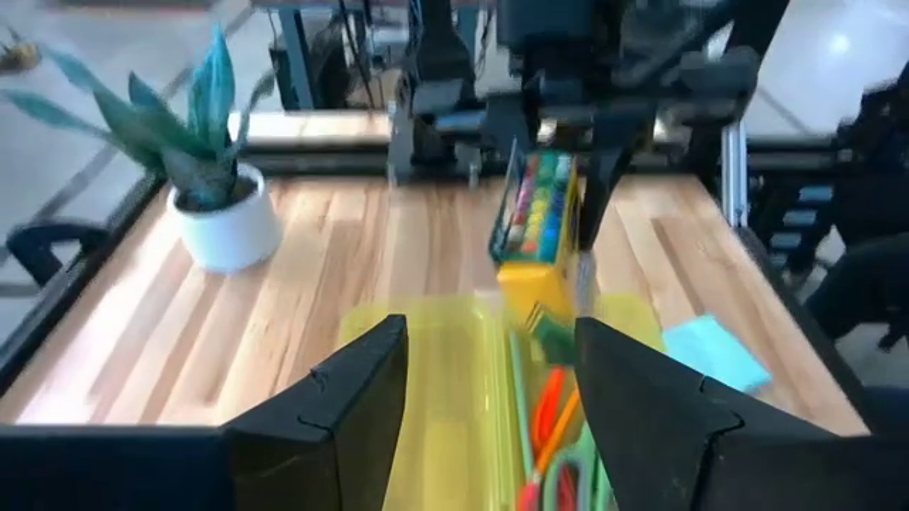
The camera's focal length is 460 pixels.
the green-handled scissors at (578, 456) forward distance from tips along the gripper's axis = 17.7 cm.
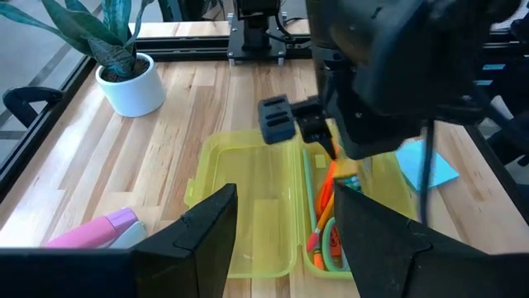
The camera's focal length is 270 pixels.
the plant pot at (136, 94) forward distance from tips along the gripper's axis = 36.4 cm.
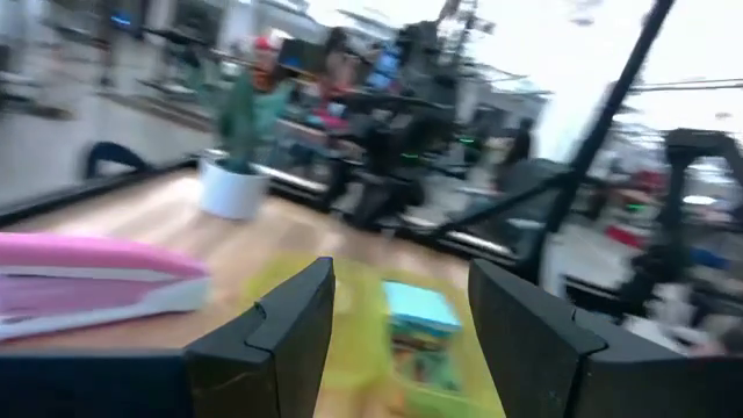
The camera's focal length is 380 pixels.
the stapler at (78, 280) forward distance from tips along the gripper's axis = 15.1 cm.
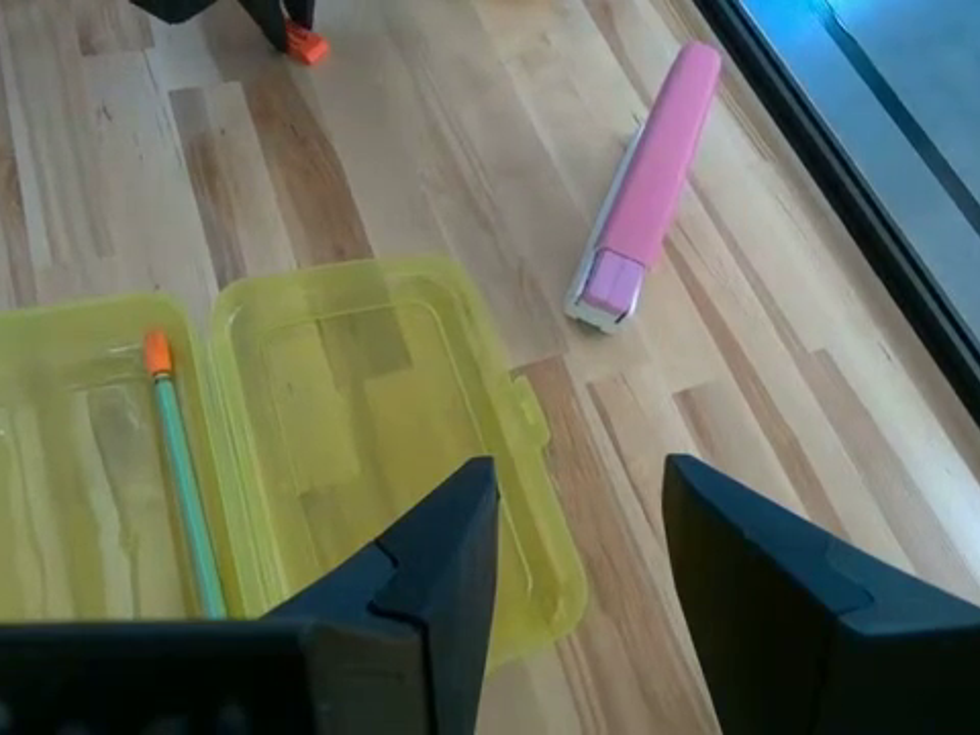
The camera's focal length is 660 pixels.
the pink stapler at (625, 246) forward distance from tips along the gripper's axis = 26.9 cm.
